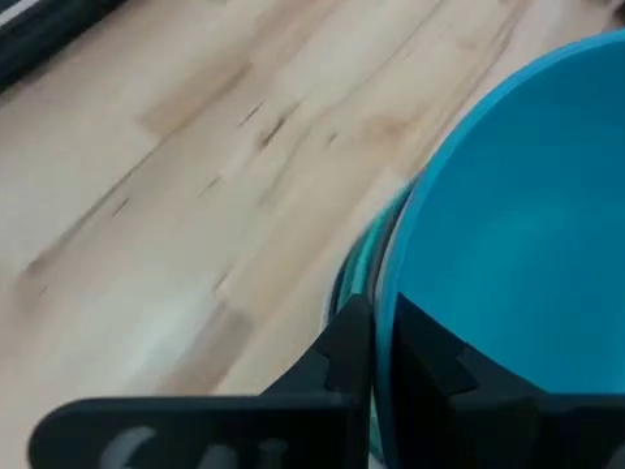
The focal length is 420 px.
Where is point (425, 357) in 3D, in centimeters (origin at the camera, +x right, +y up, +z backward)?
(1.9, -2.1, -7.0)

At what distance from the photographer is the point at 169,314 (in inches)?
10.21

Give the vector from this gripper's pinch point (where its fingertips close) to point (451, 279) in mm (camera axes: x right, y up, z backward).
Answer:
(27, 6, -19)

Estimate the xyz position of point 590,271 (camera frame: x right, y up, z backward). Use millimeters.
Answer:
(96, -13, -140)

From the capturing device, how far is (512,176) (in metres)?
0.124

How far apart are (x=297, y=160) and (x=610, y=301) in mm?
213

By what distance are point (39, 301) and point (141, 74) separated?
164 millimetres

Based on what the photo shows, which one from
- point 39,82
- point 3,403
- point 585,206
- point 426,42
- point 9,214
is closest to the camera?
point 585,206

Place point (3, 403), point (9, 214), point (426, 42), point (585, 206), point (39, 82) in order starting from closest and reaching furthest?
1. point (585, 206)
2. point (3, 403)
3. point (9, 214)
4. point (39, 82)
5. point (426, 42)

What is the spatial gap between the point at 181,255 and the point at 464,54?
288 millimetres

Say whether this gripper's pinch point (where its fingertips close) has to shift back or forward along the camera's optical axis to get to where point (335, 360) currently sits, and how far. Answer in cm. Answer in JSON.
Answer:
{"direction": "back", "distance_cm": 3.9}

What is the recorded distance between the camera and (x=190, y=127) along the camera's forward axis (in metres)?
0.298

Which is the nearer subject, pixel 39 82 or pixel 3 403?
pixel 3 403

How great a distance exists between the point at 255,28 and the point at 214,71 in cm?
5.2

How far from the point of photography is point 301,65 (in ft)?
1.075

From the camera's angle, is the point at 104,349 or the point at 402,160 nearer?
the point at 104,349

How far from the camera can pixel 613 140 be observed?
0.122 metres

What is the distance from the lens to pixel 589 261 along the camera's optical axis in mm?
139

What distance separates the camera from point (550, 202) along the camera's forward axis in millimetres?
133

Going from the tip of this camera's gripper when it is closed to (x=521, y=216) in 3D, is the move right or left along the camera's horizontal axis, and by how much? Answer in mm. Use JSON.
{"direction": "right", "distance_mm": 51}

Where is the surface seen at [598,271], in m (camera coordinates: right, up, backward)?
(0.099, -0.013, -0.140)

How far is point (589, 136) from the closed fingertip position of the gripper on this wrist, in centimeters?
8.4

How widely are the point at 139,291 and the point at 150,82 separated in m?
0.147

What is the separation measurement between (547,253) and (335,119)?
213 millimetres

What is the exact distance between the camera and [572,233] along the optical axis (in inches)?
5.41

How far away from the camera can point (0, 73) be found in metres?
0.277

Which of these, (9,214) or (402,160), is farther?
(402,160)
